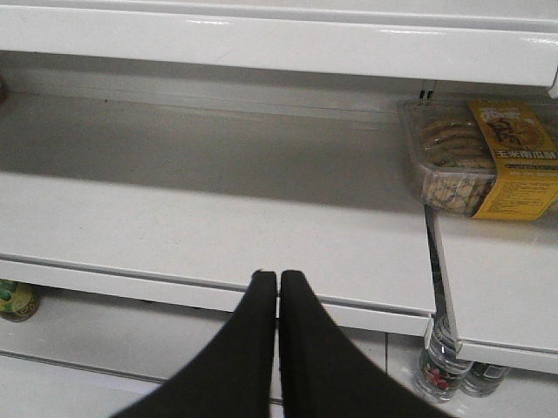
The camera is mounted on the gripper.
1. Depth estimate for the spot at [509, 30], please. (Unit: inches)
9.2 in
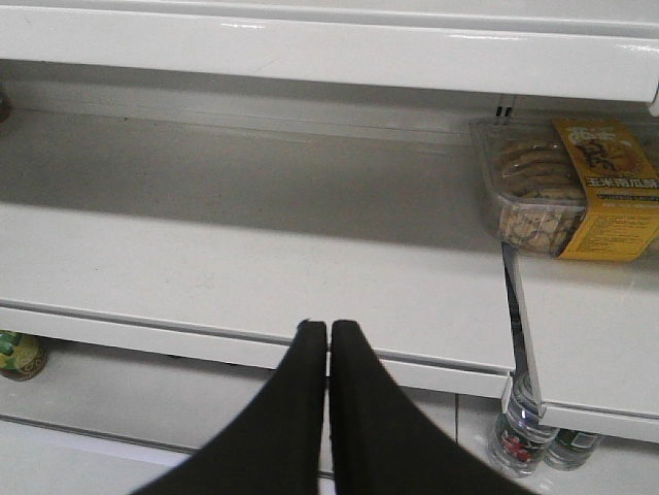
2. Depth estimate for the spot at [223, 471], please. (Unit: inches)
2.4 in
